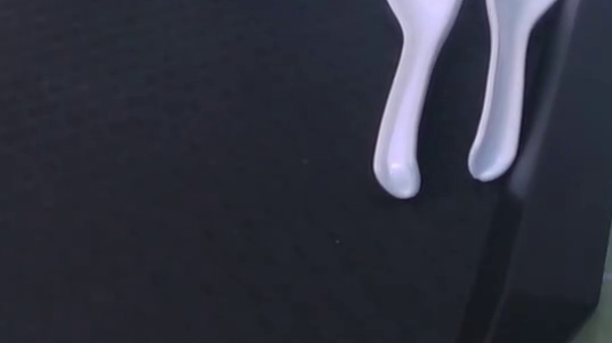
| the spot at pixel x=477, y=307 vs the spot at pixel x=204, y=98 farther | the spot at pixel x=204, y=98 |
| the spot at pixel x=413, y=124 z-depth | 33.5 centimeters |
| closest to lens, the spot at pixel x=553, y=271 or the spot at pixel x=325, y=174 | the spot at pixel x=553, y=271 |
